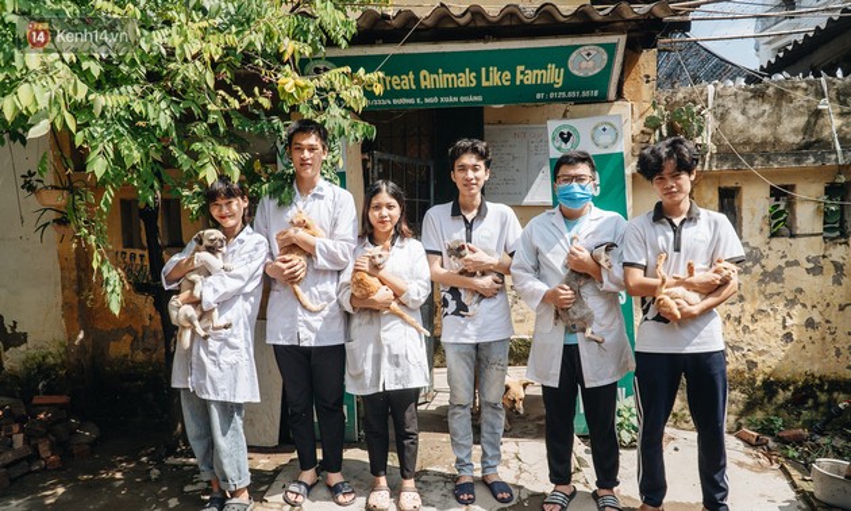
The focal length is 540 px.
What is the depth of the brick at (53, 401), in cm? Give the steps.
Edges: (31, 400), (70, 400)
Actual size ≈ 39.1 cm
Size in the image = 70 - 31 = 39 px
Depth = focal length * actual size / size in the image = 540 * 39.1 / 39 = 541.4 cm
